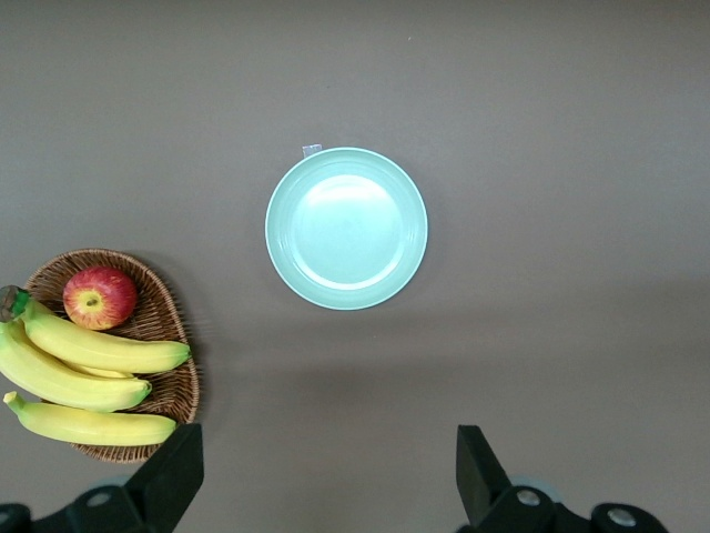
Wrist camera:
**If the camera can't move and both are equally far away, which of the plate at (x=346, y=213) or the red apple would need a more wide-angle setting to fill the picture?**
The plate.

**Sweeping your eyes across from the left edge, would the red apple be seen after or before the midpoint?**
Before.

**If the robot shifts sideways to the camera's left, does it go toward or away from the wicker basket at (x=173, y=396)?**
Toward.

**True or false: the red apple is not smaller than the plate at (x=346, y=213) in real life?**
False.

